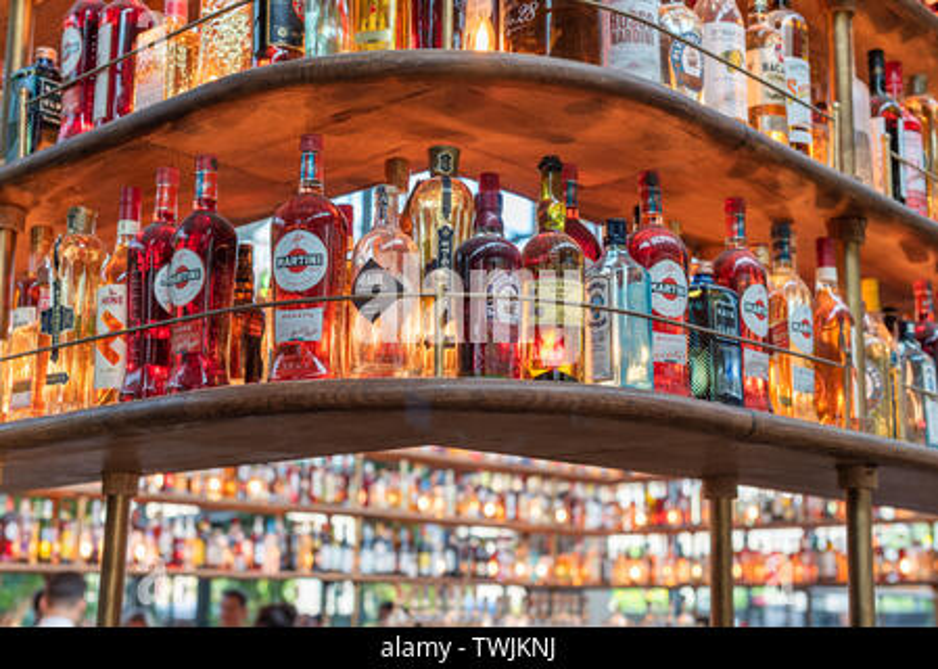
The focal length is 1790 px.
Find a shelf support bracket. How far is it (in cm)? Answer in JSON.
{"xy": [859, 540], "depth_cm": 264.6}
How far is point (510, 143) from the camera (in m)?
2.53
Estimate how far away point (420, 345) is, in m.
2.30
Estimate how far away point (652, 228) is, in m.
2.51
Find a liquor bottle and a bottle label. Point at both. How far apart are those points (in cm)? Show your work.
Liquor bottle: pixel (308, 274), depth ~ 231.9 cm
Bottle label: pixel (111, 345), depth ~ 251.1 cm
Difference across the image ~ 30.7 cm
Depth difference = 251.1 - 231.9 = 19.2 cm
Distance = sqrt(difference across the image**2 + depth difference**2) = sqrt(30.7**2 + 19.2**2) = 36.2 cm
